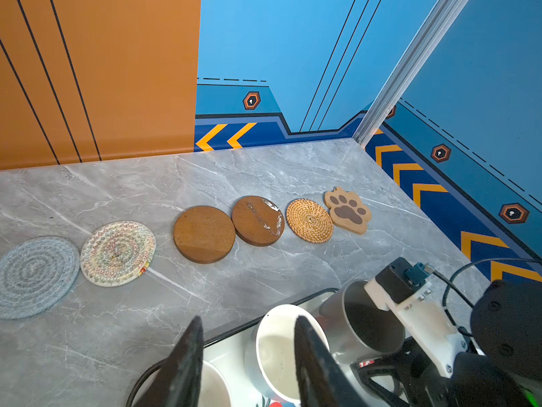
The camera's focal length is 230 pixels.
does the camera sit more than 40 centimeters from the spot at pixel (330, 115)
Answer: Yep
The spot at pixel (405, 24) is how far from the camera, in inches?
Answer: Roughly 23.3 inches.
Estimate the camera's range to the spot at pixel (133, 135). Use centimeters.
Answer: That's 45.7 centimeters.
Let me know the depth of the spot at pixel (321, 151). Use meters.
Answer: I'd say 0.697 meters.
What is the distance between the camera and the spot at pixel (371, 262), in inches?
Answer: Roughly 19.4 inches.
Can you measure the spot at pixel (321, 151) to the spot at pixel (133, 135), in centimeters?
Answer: Around 50.3 centimeters.
